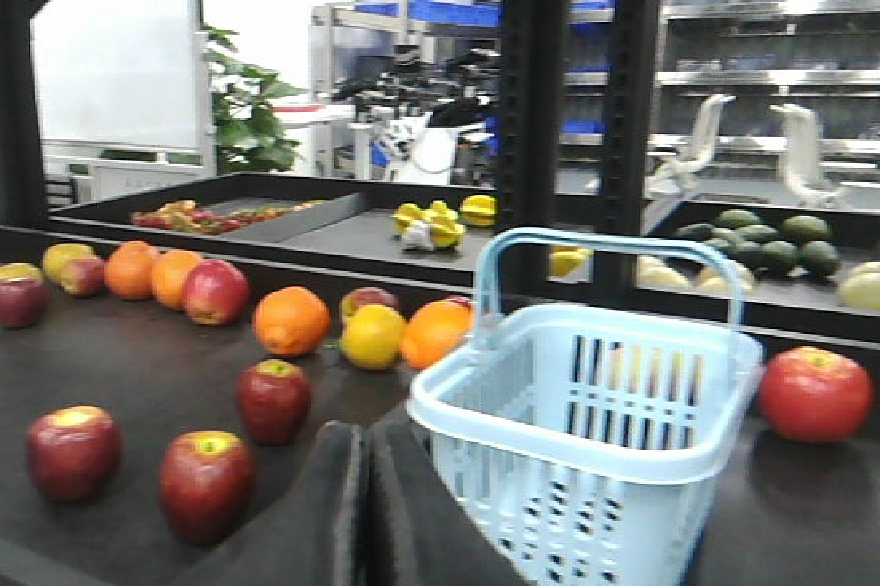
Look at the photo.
How wide is the dark red apple located at column 214, row 294 from the gripper's point of view?
(A) 0.194 meters
(B) 0.090 meters
Answer:
B
